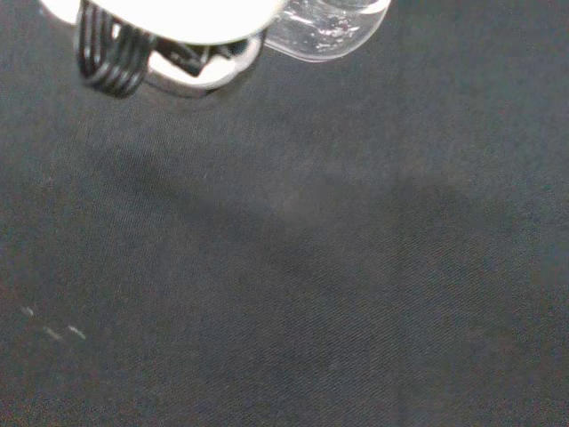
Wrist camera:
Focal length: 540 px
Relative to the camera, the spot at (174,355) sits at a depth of 159 millimeters.
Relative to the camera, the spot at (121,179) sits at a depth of 179 millimeters.
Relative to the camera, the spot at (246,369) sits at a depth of 161 millimeters.
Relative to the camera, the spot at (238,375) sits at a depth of 160 millimeters.
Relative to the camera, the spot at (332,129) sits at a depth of 203 millimeters.
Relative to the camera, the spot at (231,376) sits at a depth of 159 millimeters.
